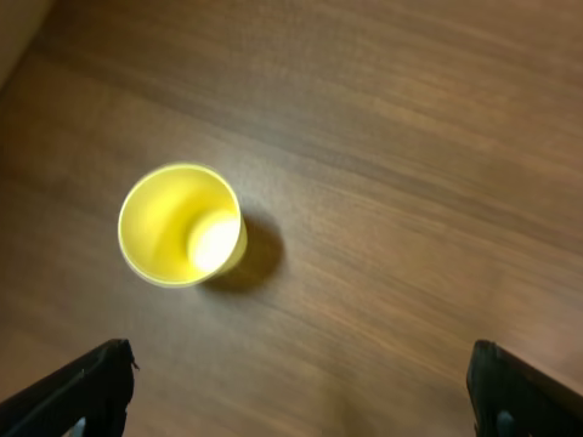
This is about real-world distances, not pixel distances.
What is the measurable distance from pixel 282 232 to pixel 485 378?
24.6cm

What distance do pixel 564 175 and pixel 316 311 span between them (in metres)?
0.232

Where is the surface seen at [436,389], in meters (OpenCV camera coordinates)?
(0.110, 0.129, 0.294)

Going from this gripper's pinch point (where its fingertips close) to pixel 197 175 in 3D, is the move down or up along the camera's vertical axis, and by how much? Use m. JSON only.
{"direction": "up", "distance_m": 0.064}

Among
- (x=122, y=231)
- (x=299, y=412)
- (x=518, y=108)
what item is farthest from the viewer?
(x=518, y=108)

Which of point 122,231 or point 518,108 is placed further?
point 518,108

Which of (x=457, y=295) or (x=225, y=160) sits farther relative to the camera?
(x=225, y=160)

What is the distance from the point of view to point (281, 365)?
1.005 feet

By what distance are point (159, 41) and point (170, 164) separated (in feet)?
0.400

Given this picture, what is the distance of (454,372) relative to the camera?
295mm

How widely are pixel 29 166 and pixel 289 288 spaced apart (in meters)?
0.257

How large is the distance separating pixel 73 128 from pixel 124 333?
7.44 inches

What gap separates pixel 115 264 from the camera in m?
0.333

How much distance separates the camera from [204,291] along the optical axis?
0.322 meters

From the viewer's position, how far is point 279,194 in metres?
0.332

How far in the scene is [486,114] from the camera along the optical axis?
330mm

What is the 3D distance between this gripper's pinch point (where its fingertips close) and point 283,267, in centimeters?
22.5

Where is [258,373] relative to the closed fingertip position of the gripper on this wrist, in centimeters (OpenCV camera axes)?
(-2.8, 8.7, 21.2)

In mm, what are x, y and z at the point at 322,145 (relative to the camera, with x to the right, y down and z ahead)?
(27, -63, 338)

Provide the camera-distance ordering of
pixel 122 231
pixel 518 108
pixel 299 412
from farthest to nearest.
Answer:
1. pixel 518 108
2. pixel 299 412
3. pixel 122 231

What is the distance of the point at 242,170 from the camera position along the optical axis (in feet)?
1.111

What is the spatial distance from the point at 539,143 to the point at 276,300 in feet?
0.836

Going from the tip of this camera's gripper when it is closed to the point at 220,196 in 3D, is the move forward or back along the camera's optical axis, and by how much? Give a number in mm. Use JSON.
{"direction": "forward", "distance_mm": 213}

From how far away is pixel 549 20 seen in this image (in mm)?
341

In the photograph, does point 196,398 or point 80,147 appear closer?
point 196,398

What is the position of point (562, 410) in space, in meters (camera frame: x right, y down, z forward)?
(0.043, 0.031, 0.061)

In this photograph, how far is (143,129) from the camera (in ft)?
1.159
